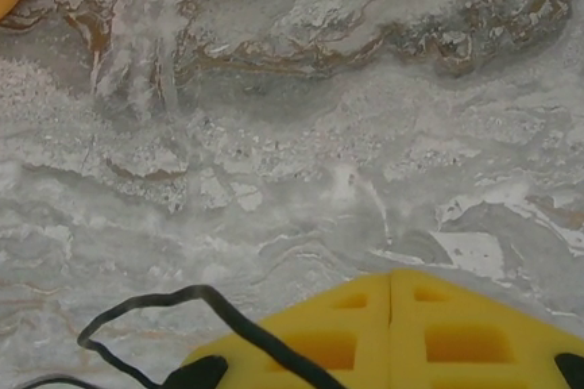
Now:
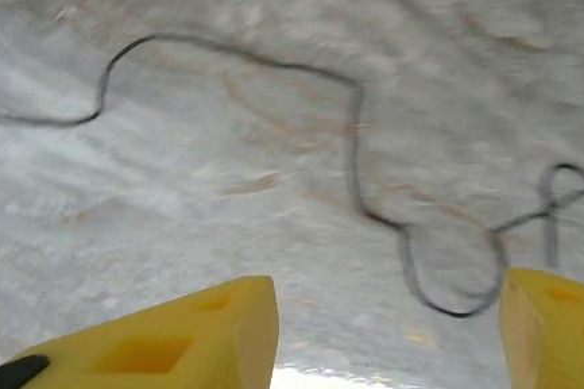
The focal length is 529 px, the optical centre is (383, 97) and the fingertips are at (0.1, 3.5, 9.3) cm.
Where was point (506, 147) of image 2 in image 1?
[174, 264]
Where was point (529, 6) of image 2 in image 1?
[162, 141]
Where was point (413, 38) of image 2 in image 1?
[75, 202]
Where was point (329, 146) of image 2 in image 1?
[28, 321]
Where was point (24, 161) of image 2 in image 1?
out of view
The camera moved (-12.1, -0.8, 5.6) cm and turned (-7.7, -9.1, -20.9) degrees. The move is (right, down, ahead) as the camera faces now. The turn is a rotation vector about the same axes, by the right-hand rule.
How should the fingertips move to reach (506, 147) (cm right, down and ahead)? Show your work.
Match in image 1: (174, 264)
Lens distortion: small
Corrected for the turn = (174, 264) rotated by (7.7, 9.1, 20.9) degrees = (239, 120)
Shift in x = 239 - 506 = -267 px
Pixels from centre = 239 - 383 = -144 px
Depth = (focal length * move right - pixels from centre * move ahead) / shift = (529 * (-12.1) - (-144) * 5.6) / (-267) = (-6400.9 - (-806.4)) / (-267) = -5594.5 / (-267) = 21.0 cm
Right of the camera = (x - centre x) * depth / focal length = (506 - 383) * 21.0 / 529 = 4.9 cm
Down from the camera = (y - centre y) * depth / focal length = (147 - 97) * 21.0 / 529 = 2.0 cm
Offset = (right, down, depth) - fingertips = (4.9, 2.0, 21.0) - (0.1, 3.5, 9.3) = (4.8, -1.5, 11.7) cm
Between the fingers? no
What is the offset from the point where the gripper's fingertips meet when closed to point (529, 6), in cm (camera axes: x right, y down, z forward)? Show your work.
Match in image 1: (162, 141)
Lens distortion: small
Corrected for the turn = (162, 141) rotated by (7.7, 9.1, 20.9) degrees = (264, 7)
Shift in x = 264 - 529 = -265 px
Pixels from centre = 264 - 383 = -119 px
Depth = (focal length * move right - pixels from centre * move ahead) / shift = (529 * (-12.1) - (-119) * 5.6) / (-265) = (-6400.9 - (-666.4)) / (-265) = -5734.5 / (-265) = 21.6 cm
Right of the camera = (x - centre x) * depth / focal length = (529 - 383) * 21.6 / 529 = 6.0 cm
Down from the camera = (y - centre y) * depth / focal length = (6 - 97) * 21.6 / 529 = -3.7 cm
Offset = (right, down, depth) - fingertips = (6.0, -3.7, 21.6) - (0.1, 3.5, 9.3) = (5.9, -7.2, 12.3) cm
Between the fingers? no
